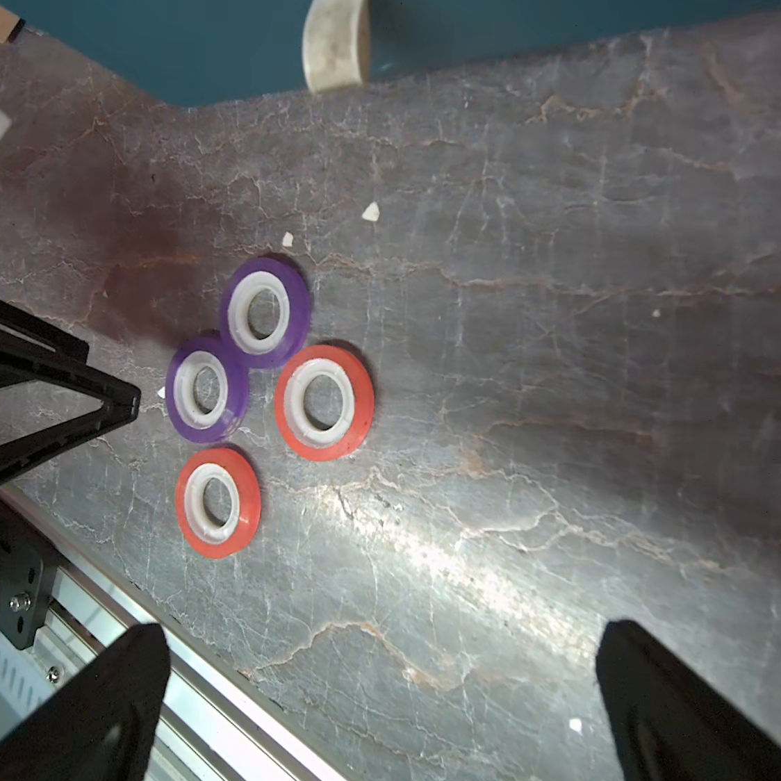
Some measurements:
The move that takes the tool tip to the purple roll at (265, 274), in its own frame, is 5.8 centimeters left, 2.8 centimeters up and 17.4 centimeters forward.
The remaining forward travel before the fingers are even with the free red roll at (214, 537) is 12.8 centimeters.
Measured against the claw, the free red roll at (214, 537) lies left.
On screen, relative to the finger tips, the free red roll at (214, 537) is higher.
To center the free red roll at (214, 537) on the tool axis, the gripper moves 8.8 centimeters left and 9.3 centimeters down.
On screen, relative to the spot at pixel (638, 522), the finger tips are lower.
